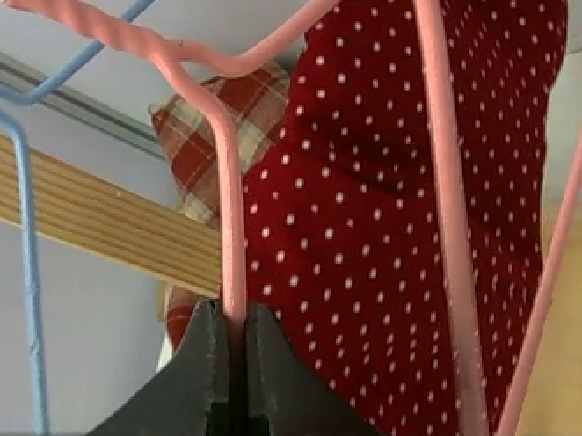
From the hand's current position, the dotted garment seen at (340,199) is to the right.
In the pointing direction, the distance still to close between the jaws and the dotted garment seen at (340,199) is 112 millimetres.
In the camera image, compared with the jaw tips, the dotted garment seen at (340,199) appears higher.
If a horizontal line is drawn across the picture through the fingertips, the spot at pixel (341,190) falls above it.
